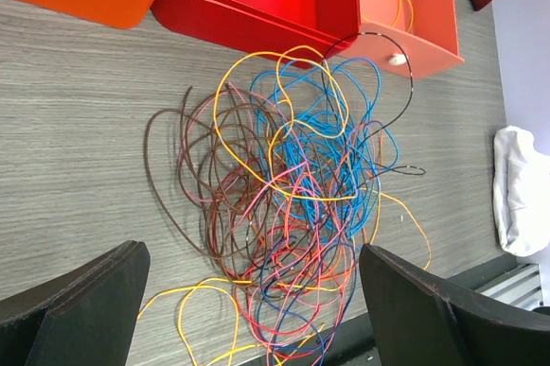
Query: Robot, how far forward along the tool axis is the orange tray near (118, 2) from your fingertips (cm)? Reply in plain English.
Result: The gripper's remaining advance to be level with the orange tray near (118, 2) is 18.3 cm.
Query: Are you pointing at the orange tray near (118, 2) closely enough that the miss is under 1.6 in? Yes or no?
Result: no
